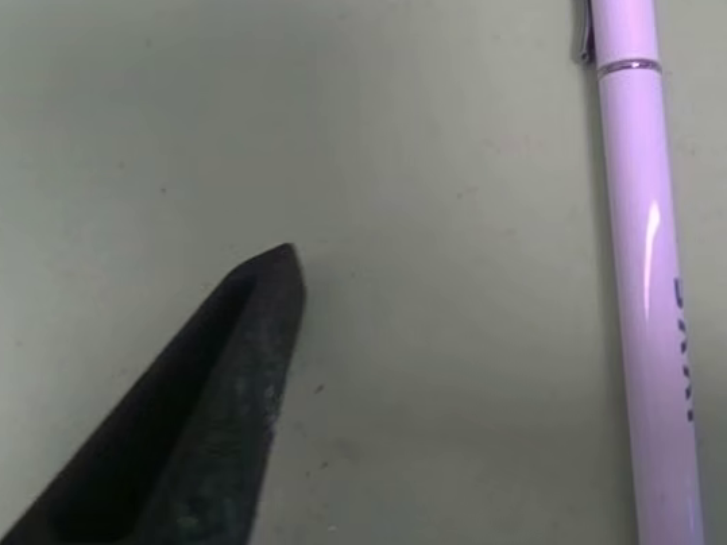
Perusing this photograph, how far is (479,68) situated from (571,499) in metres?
0.066

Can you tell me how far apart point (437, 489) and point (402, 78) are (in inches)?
2.42

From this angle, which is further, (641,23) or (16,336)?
(16,336)

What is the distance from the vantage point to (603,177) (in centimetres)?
12.5

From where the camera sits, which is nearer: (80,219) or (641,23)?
(641,23)

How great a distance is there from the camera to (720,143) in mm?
122

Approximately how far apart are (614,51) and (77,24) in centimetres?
8.3

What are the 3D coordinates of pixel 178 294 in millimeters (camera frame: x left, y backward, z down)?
(27, -139, 4)

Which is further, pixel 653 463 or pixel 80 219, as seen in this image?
pixel 80 219

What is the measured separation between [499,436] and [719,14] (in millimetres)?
71

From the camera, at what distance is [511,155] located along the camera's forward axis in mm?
129

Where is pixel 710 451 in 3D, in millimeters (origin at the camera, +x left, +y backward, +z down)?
(-50, -118, 26)

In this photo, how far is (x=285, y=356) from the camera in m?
0.123

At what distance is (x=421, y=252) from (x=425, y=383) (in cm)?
1.9

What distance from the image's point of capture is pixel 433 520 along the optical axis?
0.414 ft

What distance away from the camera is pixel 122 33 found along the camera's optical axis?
146 millimetres

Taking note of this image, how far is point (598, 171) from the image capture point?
0.125 m

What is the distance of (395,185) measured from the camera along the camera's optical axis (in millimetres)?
133

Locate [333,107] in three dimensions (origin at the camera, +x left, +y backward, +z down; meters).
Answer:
(0.004, -0.136, -0.025)

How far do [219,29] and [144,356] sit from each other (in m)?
0.051

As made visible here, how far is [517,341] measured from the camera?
4.96 inches
